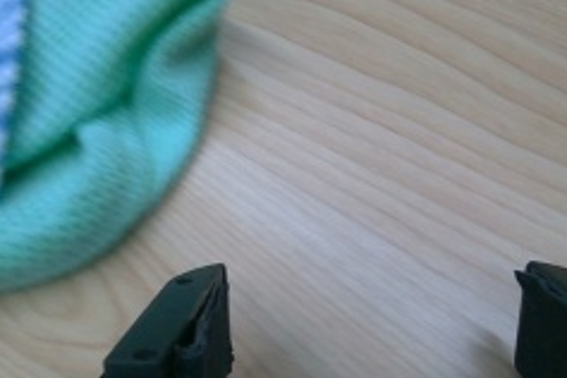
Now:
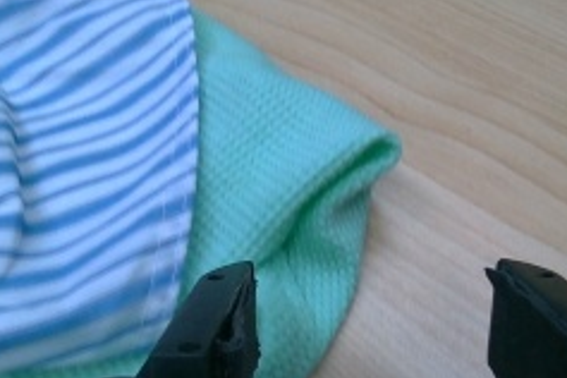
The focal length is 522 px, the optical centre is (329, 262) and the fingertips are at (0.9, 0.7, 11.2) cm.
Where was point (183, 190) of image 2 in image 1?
[9, 45]
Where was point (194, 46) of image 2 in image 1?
out of view
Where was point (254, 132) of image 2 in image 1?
out of view
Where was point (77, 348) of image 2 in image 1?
out of view
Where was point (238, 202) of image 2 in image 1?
[67, 54]
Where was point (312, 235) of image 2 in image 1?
[147, 84]
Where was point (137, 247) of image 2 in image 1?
out of view
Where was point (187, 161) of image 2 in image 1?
[14, 19]
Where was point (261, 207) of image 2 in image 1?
[89, 55]
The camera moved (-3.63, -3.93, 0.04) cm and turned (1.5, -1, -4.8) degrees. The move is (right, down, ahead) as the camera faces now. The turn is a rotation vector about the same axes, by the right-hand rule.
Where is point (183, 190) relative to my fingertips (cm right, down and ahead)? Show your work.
Same point in image 1: (9, 45)
Lens distortion: small
Corrected for the turn = (9, 45) rotated by (-1.5, 1, 4.8) degrees = (43, 38)
Parallax in y = 38 - 190 = -152 px
Pixels from centre = 38 - 262 = -224 px
Depth = (focal length · move down - pixels from centre · move ahead) / parallax = (522 · (-3.93) - (-224) · 0.04) / (-152) = (-2051.46 - (-8.96)) / (-152) = -2042.5 / (-152) = 13.4 cm
Right of the camera = (x - centre x) · depth / focal length = (183 - 329) · 13.4 / 522 = -3.7 cm
Down from the camera = (y - centre y) · depth / focal length = (190 - 262) · 13.4 / 522 = -1.8 cm
Offset = (right, down, depth) - fingertips = (-3.7, -1.8, 13.4) - (0.9, 0.7, 11.2) = (-4.6, -2.5, 2.2) cm
Between the fingers? no
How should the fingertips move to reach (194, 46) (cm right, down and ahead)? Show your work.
Same point in image 1: out of view, so can't triangulate
Depth ≈ 15.1 cm
Right of the camera = (x - centre x) · depth / focal length = (194 - 329) · 15.1 / 522 = -3.9 cm
Down from the camera = (y - centre y) · depth / focal length = (46 - 262) · 15.1 / 522 = -6.2 cm
Offset = (right, down, depth) - fingertips = (-3.9, -6.2, 15.1) - (0.9, 0.7, 11.2) = (-4.8, -6.9, 3.9) cm
Between the fingers? no
